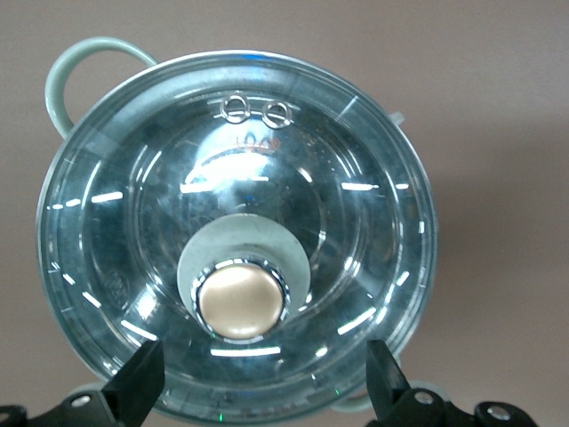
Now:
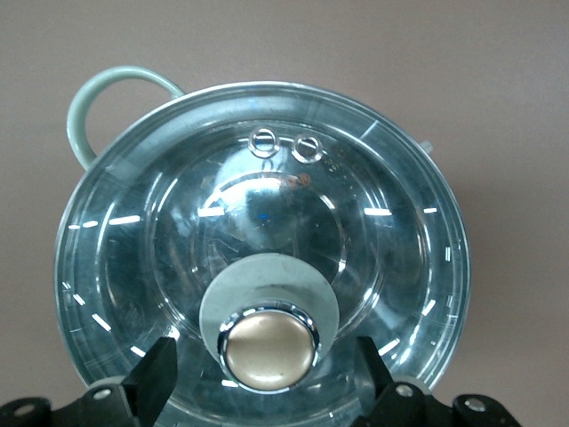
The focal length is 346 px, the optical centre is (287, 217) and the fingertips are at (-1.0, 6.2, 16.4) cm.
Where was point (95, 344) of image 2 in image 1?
[87, 321]
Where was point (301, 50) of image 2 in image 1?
[280, 27]
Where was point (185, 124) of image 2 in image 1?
[161, 94]
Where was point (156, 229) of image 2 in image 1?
[139, 205]
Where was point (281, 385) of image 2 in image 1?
[253, 334]
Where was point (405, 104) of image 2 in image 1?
[383, 80]
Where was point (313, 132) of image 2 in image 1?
[287, 103]
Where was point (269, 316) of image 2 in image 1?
[241, 269]
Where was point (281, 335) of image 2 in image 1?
[252, 287]
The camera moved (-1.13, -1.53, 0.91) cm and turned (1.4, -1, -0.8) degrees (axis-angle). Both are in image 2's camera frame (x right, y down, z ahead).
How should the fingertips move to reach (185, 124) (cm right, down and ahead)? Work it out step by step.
Same point in image 1: (161, 94)
Lens distortion: small
With the camera's turn undone = (161, 94) rotated by (-1.4, 1, 0.8) degrees = (170, 102)
Disparity in y = 102 - 124 = -22 px
Pixels from centre = 102 - 217 = -115 px
Depth = (focal length × move down - pixels from centre × move ahead) / disparity = (346 × (-1.53) - (-115) × 0.91) / (-22) = (-529.38 - (-104.65)) / (-22) = -424.73 / (-22) = 19.3 cm
Right of the camera = (x - centre x) × depth / focal length = (185 - 287) × 19.3 / 346 = -5.7 cm
Down from the camera = (y - centre y) × depth / focal length = (124 - 217) × 19.3 / 346 = -5.2 cm
From the fingertips = (right, down, depth) - fingertips = (-5.7, -5.2, 19.3) - (-1.0, 6.2, 16.4) = (-4.7, -11.4, 2.9) cm
Between the fingers? no
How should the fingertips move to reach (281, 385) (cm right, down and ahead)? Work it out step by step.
Same point in image 1: (253, 334)
Lens distortion: small
With the camera's turn undone = (253, 334) rotated by (-1.4, 1, 0.8) degrees = (257, 343)
Disparity in y = 343 - 385 = -42 px
Pixels from centre = 343 - 217 = 126 px
Depth = (focal length × move down - pixels from centre × move ahead) / disparity = (346 × (-1.53) - 126 × 0.91) / (-42) = (-529.38 - 114.66) / (-42) = -644.04 / (-42) = 15.3 cm
Right of the camera = (x - centre x) × depth / focal length = (281 - 287) × 15.3 / 346 = -0.3 cm
Down from the camera = (y - centre y) × depth / focal length = (385 - 217) × 15.3 / 346 = 7.4 cm
From the fingertips = (right, down, depth) - fingertips = (-0.3, 7.4, 15.3) - (-1.0, 6.2, 16.4) = (0.7, 1.2, -1.1) cm
Between the fingers? maybe
